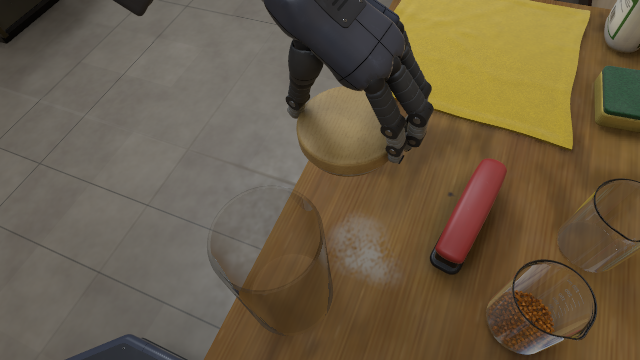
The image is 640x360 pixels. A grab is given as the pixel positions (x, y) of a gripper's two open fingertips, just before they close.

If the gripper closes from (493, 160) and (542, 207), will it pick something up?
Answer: No

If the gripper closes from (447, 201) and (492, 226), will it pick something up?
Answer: Yes

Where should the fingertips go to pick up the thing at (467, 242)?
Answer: [[447, 203], [493, 225]]

